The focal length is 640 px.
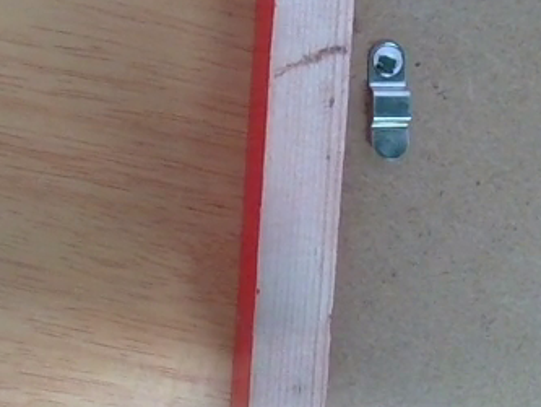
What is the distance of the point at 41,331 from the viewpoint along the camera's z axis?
13.1 centimetres

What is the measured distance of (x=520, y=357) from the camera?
5.77 inches

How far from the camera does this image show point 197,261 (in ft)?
0.450

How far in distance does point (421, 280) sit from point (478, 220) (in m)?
0.018

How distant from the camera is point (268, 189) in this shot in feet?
0.395

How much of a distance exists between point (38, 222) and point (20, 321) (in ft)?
0.070

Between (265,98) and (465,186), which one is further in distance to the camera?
(465,186)

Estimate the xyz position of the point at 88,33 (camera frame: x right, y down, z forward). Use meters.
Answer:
(-0.038, -0.035, 0.130)

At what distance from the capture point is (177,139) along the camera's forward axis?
0.135 meters

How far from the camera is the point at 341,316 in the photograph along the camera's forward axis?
14.0 cm

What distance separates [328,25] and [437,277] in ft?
0.197

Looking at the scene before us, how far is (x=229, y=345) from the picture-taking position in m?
0.139

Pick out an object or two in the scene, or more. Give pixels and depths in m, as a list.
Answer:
- pale wooden rail (301, 246): 0.122 m

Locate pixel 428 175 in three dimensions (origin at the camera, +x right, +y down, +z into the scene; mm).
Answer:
(34, -6, 141)

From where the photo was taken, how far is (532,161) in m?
0.145

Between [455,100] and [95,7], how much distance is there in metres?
0.079
